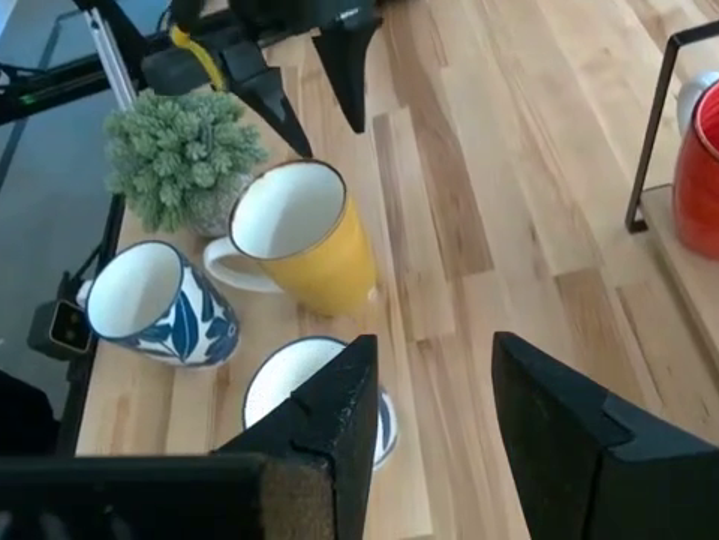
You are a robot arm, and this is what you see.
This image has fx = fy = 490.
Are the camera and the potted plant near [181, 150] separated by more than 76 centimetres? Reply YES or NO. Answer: NO.
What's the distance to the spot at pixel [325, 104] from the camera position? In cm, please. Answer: 59.2
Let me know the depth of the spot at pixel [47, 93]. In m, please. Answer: 0.773
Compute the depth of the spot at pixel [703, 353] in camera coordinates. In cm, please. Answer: 33.5
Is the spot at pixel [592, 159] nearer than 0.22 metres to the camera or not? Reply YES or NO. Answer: NO.
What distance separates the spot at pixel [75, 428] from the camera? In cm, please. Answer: 46.9
